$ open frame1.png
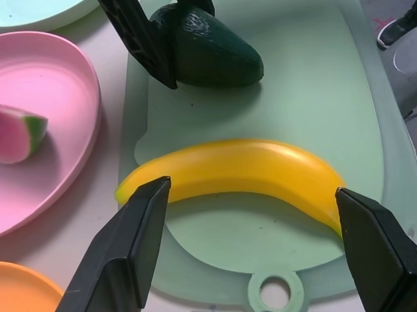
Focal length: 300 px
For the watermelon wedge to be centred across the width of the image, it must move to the right.
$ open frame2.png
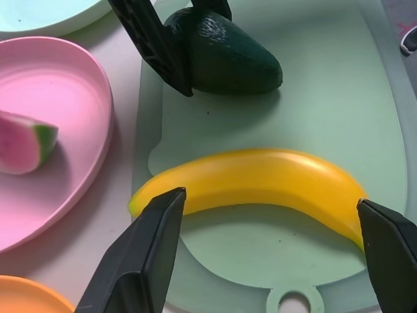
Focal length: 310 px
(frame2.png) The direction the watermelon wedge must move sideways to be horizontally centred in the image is right.
